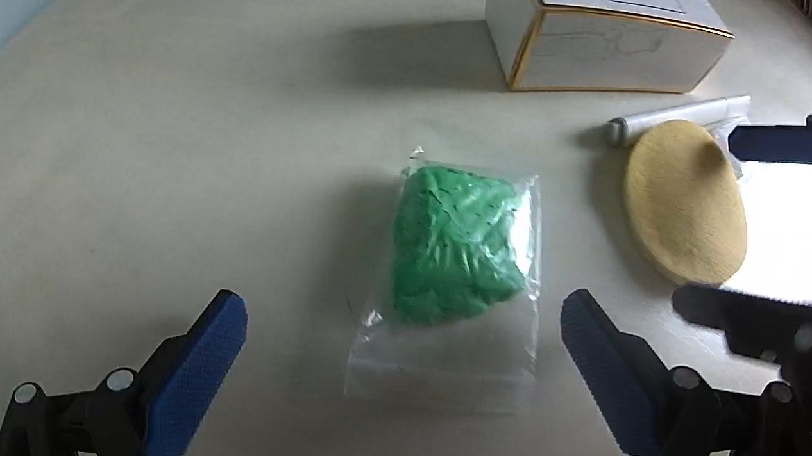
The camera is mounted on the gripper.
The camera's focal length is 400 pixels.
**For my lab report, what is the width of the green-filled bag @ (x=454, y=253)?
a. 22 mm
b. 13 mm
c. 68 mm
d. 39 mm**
d

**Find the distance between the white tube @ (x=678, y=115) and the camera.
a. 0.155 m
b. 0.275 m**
a

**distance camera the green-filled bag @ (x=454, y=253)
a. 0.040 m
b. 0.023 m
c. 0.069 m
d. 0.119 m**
d

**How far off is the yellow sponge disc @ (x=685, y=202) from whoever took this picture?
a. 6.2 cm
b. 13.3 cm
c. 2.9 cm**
b

